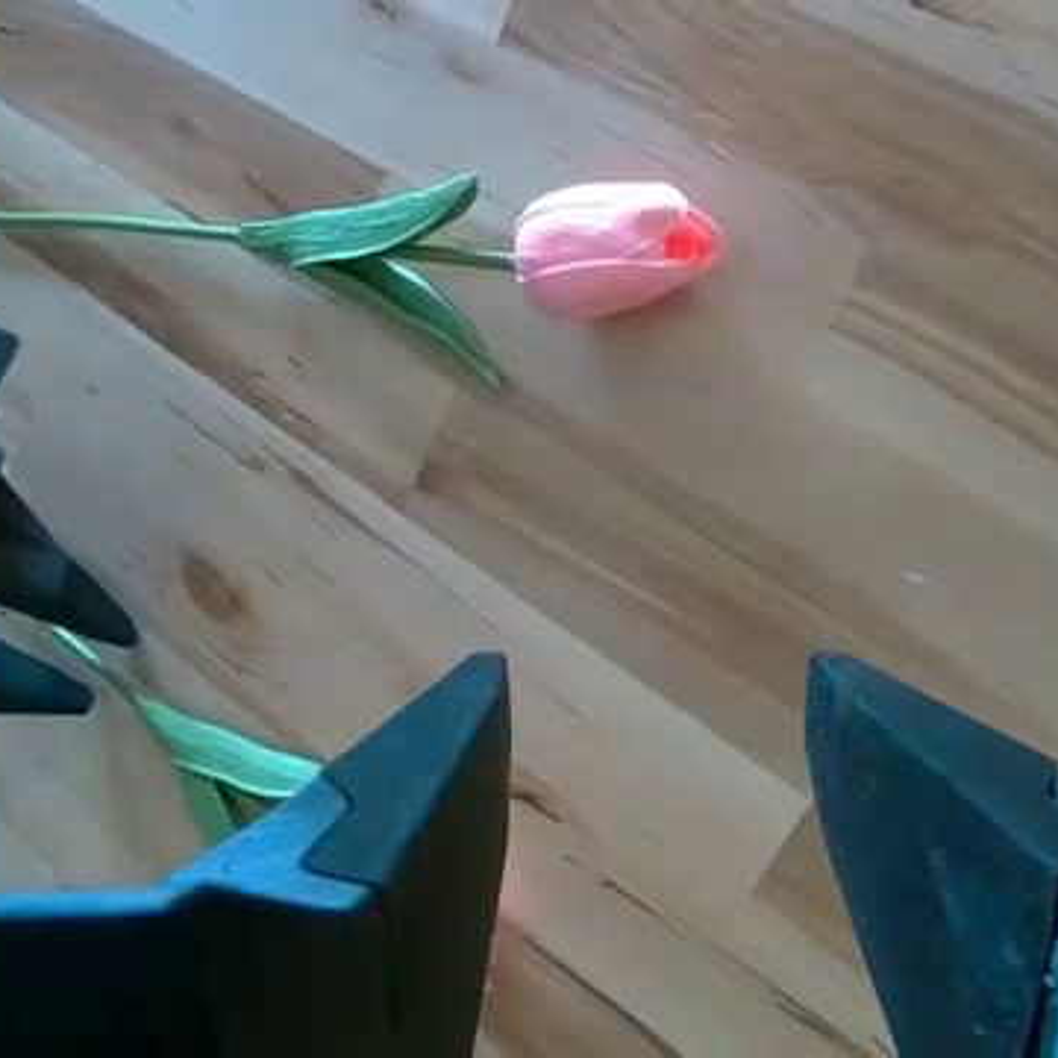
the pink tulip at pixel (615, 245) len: 5.1 centimeters
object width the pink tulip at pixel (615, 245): 3.0 centimeters
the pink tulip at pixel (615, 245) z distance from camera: 22.1 centimeters
